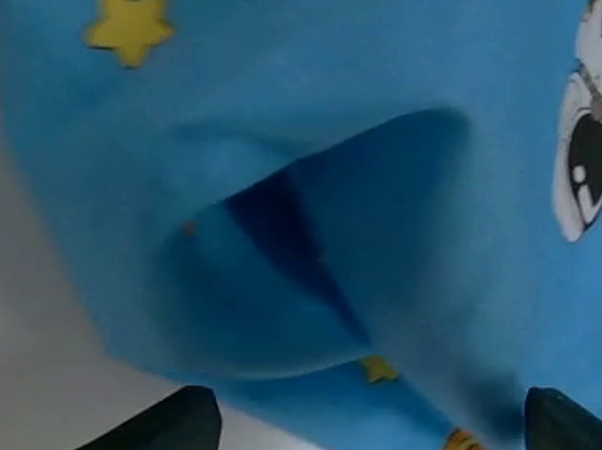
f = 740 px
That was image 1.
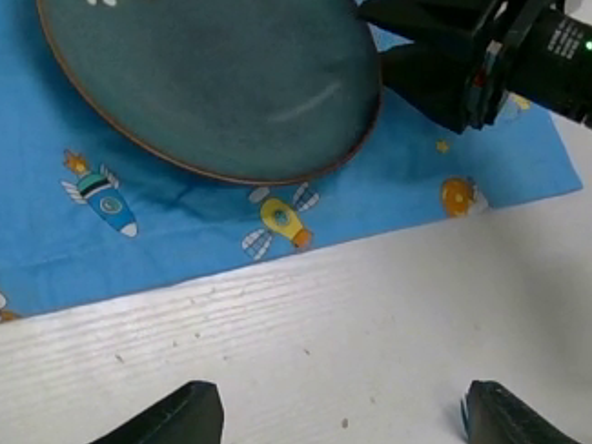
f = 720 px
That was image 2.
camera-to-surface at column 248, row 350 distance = 40 centimetres
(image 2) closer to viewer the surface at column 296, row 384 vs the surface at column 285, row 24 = the surface at column 296, row 384
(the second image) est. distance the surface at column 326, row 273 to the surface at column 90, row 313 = 14 centimetres
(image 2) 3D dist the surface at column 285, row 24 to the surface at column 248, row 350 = 23 centimetres
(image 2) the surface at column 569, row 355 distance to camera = 50 centimetres
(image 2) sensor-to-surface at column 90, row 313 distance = 37 centimetres
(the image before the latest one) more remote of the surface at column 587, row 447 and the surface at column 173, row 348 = the surface at column 173, row 348
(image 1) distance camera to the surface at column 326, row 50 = 10 centimetres
